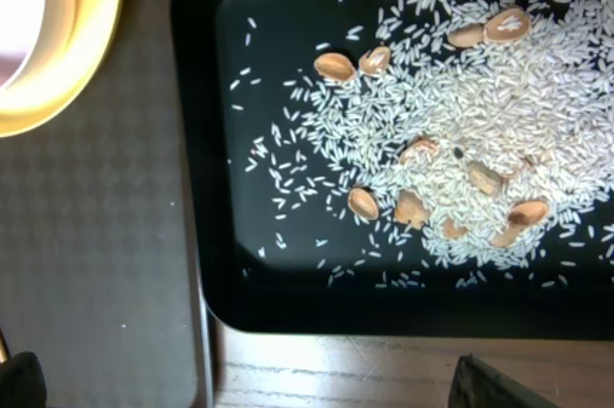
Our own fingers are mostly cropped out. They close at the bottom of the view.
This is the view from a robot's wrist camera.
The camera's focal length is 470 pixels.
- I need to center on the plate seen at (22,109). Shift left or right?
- left
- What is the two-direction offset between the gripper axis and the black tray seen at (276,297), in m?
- right: 0.019 metres, down: 0.079 metres
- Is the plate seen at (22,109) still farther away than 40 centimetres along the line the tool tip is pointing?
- no
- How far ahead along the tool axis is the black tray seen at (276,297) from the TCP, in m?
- 0.157 metres
